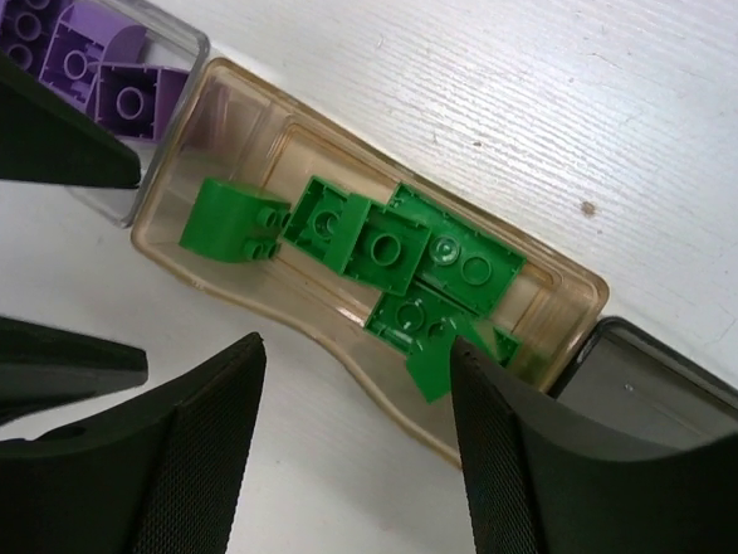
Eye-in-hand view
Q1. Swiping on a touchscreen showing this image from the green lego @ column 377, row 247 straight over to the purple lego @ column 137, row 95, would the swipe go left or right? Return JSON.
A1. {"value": "left"}

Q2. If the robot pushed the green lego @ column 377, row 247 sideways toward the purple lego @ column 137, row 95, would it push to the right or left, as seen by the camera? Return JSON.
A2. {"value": "left"}

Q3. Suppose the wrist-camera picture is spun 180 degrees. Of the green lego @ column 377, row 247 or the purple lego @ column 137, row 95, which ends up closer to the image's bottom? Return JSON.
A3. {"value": "the purple lego"}

